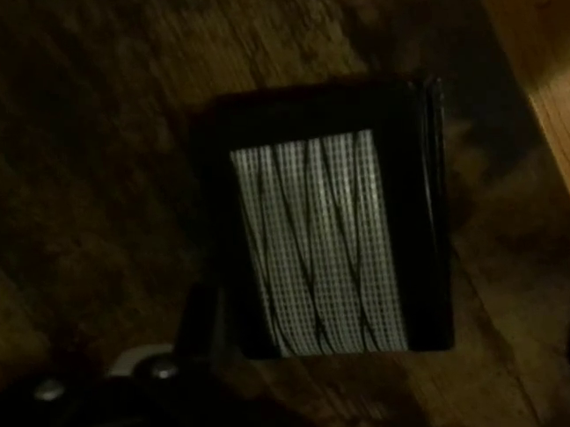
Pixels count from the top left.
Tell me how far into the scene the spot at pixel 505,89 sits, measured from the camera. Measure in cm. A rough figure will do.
25 cm, roughly.

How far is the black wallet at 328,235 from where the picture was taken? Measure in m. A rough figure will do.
The depth is 0.25 m.

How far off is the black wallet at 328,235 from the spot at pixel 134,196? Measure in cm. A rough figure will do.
Around 9 cm, point to point.

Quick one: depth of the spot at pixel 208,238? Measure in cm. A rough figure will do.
It's roughly 29 cm from the lens.

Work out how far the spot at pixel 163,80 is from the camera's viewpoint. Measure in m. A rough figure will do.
Approximately 0.27 m.

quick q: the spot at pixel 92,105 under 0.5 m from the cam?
yep

